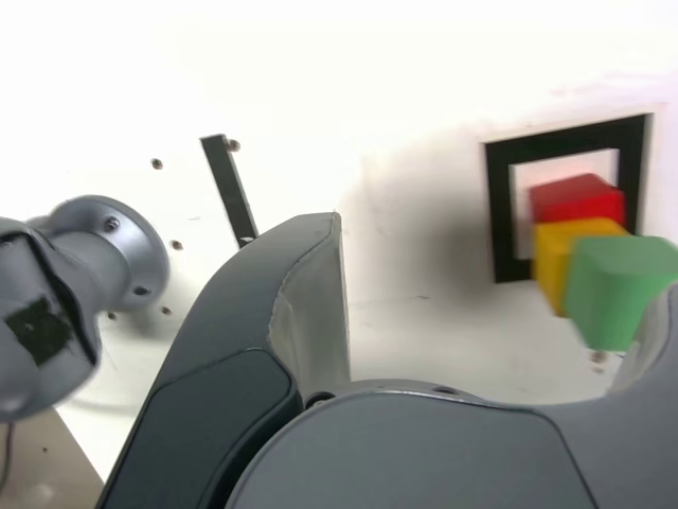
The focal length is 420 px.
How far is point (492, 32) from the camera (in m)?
0.240
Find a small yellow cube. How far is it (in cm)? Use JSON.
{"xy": [556, 238], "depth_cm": 22.7}
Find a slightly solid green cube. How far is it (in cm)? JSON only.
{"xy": [618, 273], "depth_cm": 17.5}
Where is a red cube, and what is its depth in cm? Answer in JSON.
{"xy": [583, 196], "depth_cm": 23.9}
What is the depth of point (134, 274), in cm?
33.0
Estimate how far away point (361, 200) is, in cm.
29.7
